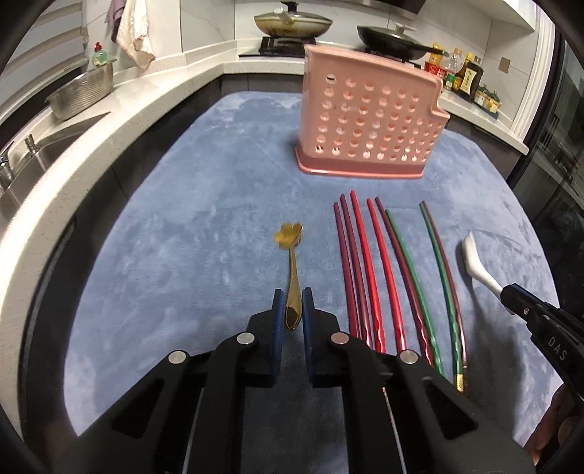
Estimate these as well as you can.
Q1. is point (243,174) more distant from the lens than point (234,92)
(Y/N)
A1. N

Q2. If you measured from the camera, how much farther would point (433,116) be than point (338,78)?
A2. Something like 0.029 metres.

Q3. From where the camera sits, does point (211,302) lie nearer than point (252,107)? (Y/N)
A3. Y

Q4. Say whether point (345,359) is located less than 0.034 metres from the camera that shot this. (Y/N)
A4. N

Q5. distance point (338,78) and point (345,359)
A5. approx 0.218 metres

